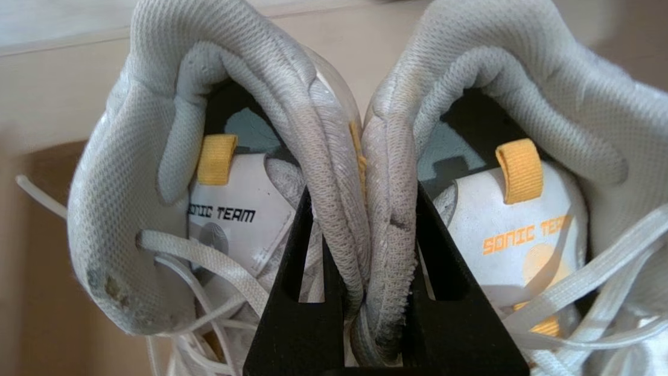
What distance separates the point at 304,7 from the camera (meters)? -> 0.580 m
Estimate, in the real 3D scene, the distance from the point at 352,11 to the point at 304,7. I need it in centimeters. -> 7.4 cm
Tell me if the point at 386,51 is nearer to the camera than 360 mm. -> no
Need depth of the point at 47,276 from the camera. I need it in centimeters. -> 43.8 cm
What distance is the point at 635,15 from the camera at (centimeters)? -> 47.4 cm
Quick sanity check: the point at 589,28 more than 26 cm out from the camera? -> yes
